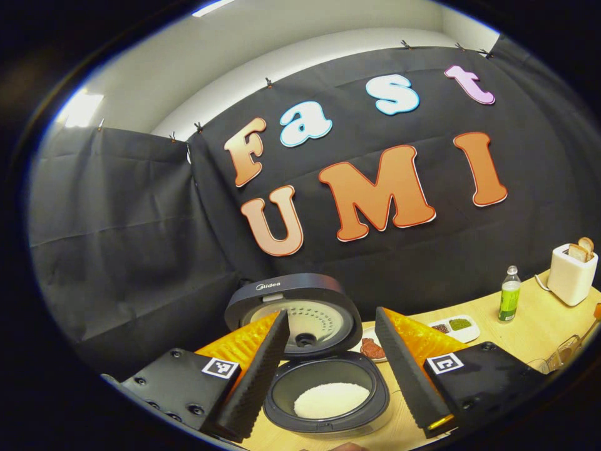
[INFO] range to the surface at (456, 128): 17.9 in.
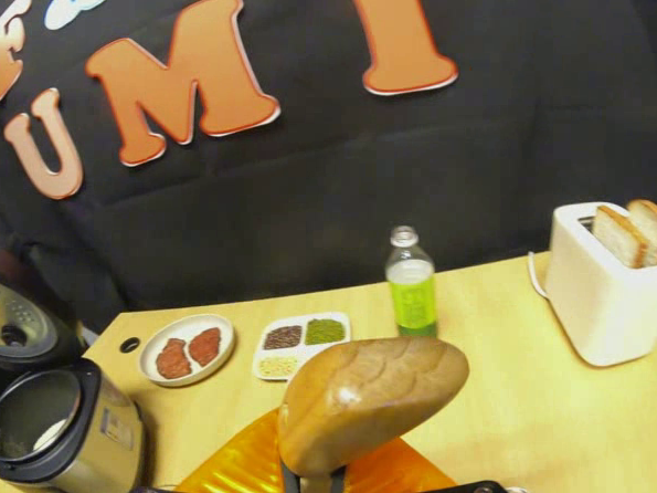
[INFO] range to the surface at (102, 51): 19.7 in.
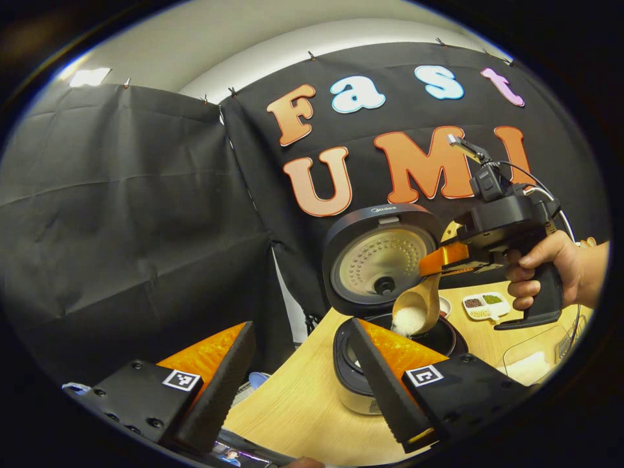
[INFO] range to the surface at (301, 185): 36.6 in.
